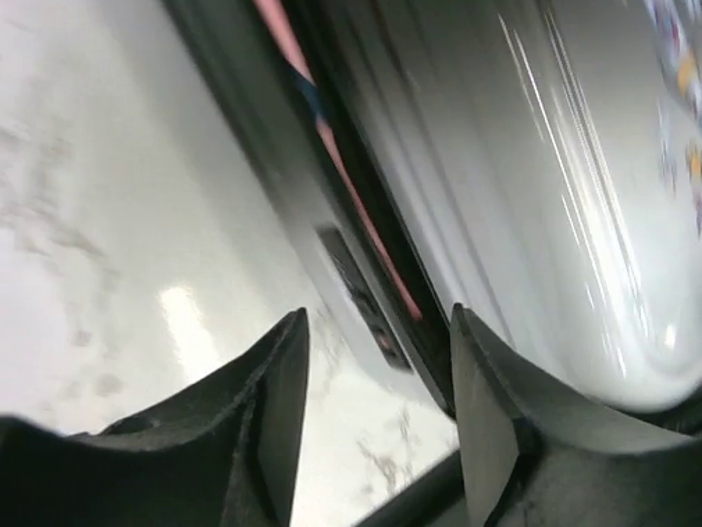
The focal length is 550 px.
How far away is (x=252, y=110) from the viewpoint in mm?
309

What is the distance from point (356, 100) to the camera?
247 mm

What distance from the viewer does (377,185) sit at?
0.268 m

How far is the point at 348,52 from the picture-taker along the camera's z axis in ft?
0.771

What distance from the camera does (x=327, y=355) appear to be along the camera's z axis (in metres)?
0.393

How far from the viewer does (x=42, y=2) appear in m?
0.308

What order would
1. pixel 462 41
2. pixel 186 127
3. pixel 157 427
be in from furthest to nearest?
pixel 186 127
pixel 462 41
pixel 157 427

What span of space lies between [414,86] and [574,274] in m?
0.099

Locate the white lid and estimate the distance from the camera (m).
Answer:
(587, 167), 0.200 m

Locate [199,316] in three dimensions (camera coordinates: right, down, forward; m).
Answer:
(-0.094, 0.033, 0.347)

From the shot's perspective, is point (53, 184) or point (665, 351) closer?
point (665, 351)

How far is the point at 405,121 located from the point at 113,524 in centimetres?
20.5

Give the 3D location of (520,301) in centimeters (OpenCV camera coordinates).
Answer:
(7.6, 1.7, 23.9)

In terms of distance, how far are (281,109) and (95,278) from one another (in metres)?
0.145

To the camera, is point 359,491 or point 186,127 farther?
point 359,491

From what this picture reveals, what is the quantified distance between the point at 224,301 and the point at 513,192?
0.694ft

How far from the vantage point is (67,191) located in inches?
12.25

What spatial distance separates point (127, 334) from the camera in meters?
0.324
